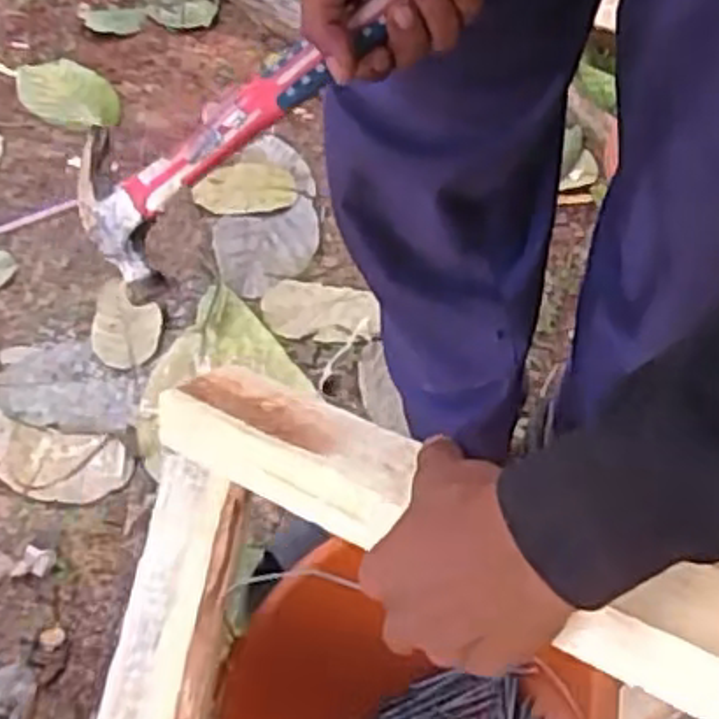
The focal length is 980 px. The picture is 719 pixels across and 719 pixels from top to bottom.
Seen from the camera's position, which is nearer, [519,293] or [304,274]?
[519,293]

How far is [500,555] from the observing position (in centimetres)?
39.1

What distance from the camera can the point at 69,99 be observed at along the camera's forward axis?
52.36 inches

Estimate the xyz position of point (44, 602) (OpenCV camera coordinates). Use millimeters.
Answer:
(-263, 203, 868)

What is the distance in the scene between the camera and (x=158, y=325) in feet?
3.508

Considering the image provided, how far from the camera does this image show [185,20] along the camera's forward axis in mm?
1513

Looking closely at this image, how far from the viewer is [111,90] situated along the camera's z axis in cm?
133.5

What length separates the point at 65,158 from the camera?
1250 mm

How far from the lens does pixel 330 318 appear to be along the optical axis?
107.8cm

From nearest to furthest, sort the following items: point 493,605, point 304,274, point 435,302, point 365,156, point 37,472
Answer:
point 493,605 → point 365,156 → point 435,302 → point 37,472 → point 304,274

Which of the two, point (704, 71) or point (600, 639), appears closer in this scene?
point (600, 639)

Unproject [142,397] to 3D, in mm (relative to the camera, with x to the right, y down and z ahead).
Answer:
(-215, 36, 1012)

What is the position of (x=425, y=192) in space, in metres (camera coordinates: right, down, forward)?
(0.043, -0.107, 0.620)

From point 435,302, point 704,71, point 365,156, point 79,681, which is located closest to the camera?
point 704,71

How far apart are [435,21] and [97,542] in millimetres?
596

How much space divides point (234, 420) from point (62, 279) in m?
0.630

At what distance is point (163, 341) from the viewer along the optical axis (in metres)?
1.058

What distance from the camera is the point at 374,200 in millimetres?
637

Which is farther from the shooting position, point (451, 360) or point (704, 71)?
point (451, 360)

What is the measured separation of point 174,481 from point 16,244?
1.891ft

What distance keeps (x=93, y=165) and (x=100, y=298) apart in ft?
1.720

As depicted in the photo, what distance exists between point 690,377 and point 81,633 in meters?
0.666

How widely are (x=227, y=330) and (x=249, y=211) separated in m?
0.199
